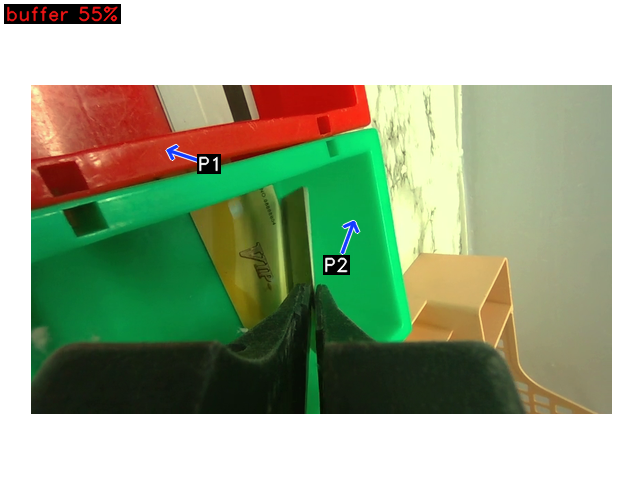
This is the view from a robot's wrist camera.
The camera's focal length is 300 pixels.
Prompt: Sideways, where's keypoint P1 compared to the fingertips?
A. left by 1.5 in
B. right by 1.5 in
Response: A

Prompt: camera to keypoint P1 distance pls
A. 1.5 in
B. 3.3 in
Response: B

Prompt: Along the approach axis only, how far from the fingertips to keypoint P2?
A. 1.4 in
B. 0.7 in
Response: A

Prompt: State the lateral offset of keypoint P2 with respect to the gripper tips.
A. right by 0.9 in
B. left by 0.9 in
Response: A

